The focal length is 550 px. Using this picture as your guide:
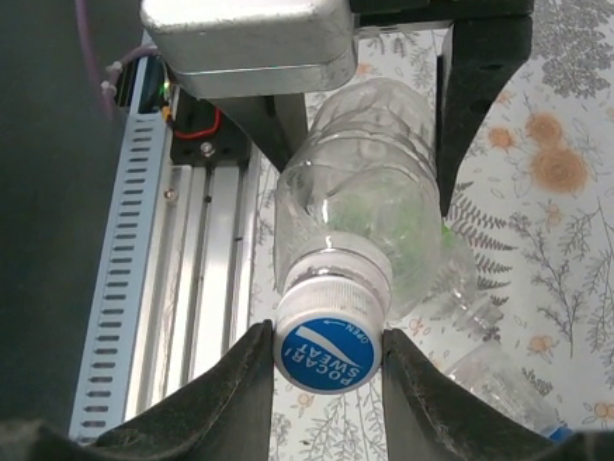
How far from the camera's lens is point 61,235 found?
48.5 centimetres

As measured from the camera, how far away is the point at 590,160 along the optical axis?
1.498 ft

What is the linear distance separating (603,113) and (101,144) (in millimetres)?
452

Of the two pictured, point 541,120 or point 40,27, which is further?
point 40,27

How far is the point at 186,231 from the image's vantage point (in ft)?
1.563

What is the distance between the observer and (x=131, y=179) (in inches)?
19.84

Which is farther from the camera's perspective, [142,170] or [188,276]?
[142,170]

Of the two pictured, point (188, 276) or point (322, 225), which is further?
point (188, 276)

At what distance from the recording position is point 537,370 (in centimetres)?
38.5

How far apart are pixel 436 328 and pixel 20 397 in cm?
32.1

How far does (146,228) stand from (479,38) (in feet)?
1.228

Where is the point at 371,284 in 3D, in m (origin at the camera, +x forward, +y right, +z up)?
(0.156, 0.018, -0.015)

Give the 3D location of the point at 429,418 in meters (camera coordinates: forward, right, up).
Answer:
(0.083, 0.019, -0.029)

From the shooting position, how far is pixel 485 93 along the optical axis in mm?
187

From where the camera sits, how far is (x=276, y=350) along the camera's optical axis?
0.143 meters

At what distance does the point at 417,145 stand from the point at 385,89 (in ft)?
0.117

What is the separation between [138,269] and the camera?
0.462 meters

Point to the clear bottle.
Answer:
(354, 203)
